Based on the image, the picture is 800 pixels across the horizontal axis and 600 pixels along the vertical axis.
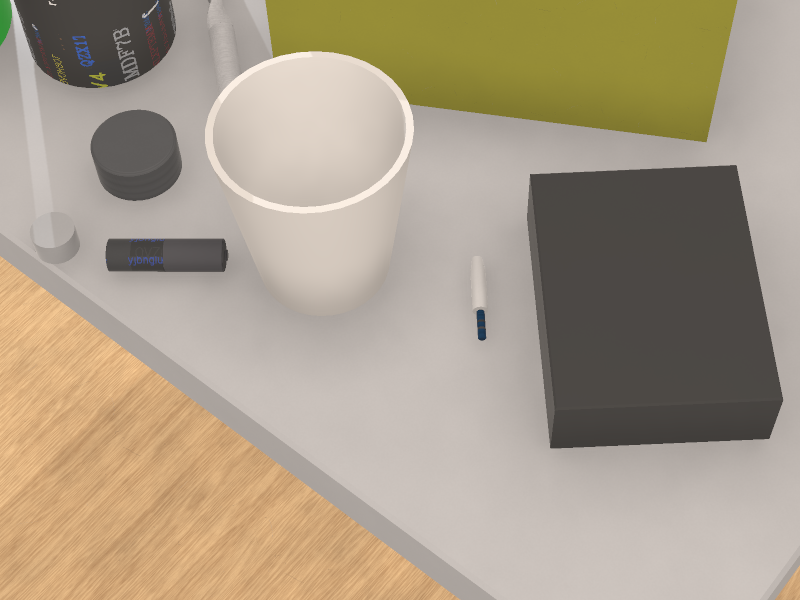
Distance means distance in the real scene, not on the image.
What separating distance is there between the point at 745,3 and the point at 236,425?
32.2 centimetres

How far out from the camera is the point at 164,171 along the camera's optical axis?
683mm

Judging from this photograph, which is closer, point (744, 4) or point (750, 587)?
point (750, 587)

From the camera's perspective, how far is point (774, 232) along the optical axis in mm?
674

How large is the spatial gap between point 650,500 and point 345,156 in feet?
0.627

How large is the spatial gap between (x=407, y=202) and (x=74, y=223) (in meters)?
0.148

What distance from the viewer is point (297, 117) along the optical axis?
25.23 inches

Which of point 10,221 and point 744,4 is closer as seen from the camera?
point 10,221

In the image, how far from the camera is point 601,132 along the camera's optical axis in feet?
2.321

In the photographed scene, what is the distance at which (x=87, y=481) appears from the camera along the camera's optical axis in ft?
4.733

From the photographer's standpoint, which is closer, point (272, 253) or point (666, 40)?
point (272, 253)

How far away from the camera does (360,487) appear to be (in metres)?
0.611

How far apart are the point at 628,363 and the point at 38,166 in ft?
0.939

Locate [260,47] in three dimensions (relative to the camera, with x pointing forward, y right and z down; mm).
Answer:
(742, -67, -121)

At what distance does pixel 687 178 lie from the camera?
2.134 ft

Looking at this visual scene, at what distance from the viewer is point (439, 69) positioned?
696 mm

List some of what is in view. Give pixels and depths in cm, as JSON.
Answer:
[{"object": "battery", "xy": [166, 255], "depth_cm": 66.0}, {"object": "box", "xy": [649, 308], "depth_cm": 61.5}]

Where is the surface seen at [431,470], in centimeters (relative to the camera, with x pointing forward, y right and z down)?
(61.5, 1.2, 6.8)
